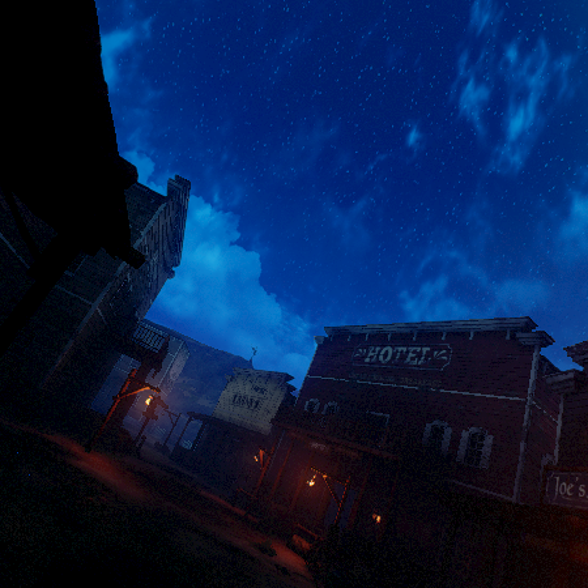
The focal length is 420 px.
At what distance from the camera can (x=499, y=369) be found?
67.4 feet

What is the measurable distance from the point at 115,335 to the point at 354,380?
14.8 m

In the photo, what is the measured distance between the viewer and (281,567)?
41.9 ft

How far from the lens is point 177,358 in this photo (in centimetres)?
5308

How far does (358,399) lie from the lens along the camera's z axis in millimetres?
26453

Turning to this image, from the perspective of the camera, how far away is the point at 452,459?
2005cm

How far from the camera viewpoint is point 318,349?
106 feet

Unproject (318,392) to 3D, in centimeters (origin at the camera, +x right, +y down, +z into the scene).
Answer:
(154, 666, 2971)

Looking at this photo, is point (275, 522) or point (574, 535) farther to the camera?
point (275, 522)

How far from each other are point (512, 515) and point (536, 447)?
9624mm

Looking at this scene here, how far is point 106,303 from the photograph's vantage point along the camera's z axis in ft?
63.8

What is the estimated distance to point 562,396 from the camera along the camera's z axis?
1353cm

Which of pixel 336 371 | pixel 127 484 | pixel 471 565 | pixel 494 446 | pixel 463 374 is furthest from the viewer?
pixel 336 371

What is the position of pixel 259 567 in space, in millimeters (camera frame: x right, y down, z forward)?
(-960, 7080, 11655)

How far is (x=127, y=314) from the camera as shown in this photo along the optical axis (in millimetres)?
25176

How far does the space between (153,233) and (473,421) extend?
58.6 ft

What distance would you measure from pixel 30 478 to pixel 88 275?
10.9 m

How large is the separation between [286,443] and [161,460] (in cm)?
826

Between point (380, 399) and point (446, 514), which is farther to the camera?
point (380, 399)

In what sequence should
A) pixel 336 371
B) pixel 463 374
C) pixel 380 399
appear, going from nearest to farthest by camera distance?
1. pixel 463 374
2. pixel 380 399
3. pixel 336 371

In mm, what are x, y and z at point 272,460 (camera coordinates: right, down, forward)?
(-1589, 11139, 29544)

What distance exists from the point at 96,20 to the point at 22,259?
16827 mm

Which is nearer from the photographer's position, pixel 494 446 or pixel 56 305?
pixel 56 305
